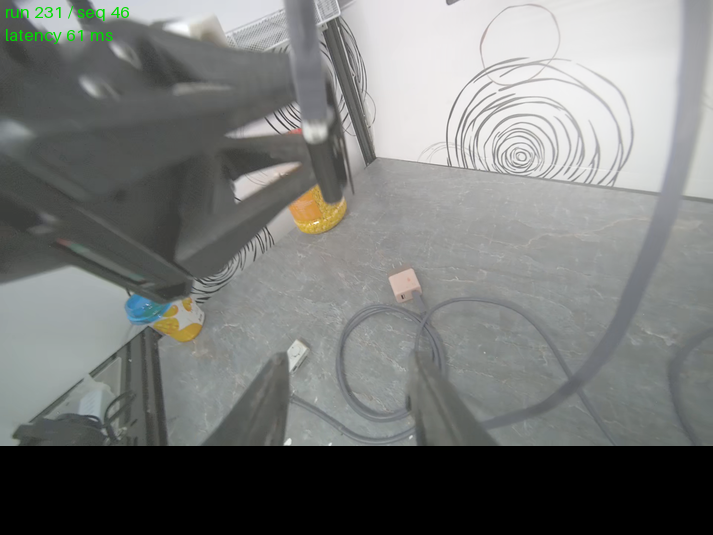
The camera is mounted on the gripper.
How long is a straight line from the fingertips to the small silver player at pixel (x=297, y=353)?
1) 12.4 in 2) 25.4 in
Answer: 1
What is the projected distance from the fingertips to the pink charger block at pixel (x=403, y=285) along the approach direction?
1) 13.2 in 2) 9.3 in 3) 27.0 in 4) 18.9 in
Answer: 2
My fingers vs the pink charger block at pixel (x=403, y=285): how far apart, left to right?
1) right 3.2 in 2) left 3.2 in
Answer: 1
